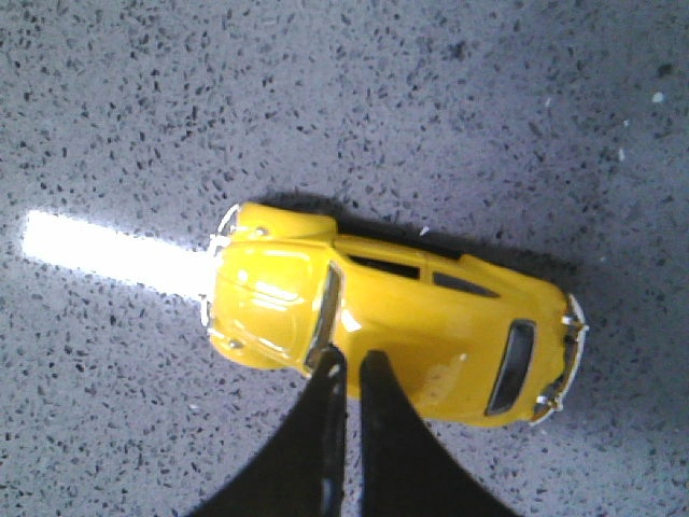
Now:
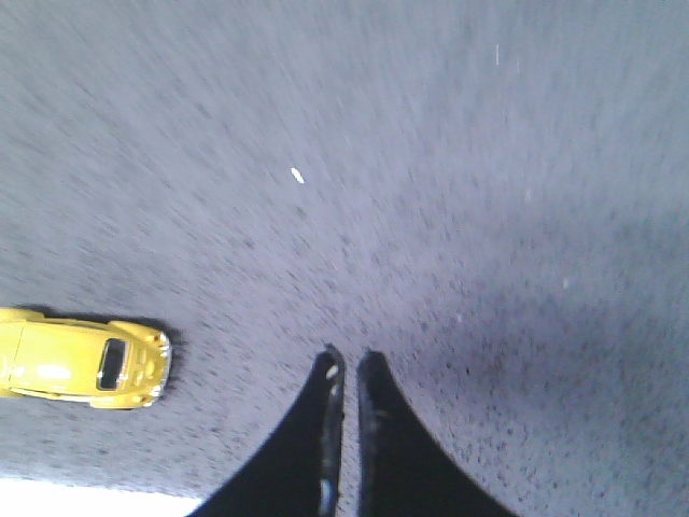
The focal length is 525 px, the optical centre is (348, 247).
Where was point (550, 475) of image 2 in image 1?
out of view
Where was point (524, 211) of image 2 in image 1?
out of view
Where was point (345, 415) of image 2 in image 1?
on the gripper
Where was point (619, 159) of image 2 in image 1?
out of view
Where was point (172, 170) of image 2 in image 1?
out of view
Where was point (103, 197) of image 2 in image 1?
out of view
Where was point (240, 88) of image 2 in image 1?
out of view
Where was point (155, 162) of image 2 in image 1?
out of view
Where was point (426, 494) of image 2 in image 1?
on the gripper
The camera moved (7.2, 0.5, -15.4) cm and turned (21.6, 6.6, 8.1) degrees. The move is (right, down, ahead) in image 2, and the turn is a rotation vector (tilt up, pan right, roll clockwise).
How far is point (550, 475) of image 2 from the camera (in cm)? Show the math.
Same point in image 1: out of view, so can't triangulate
Depth by eye ≈ 29.9 cm
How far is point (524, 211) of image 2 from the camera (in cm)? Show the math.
Same point in image 1: out of view, so can't triangulate
Depth by eye ≈ 34.1 cm
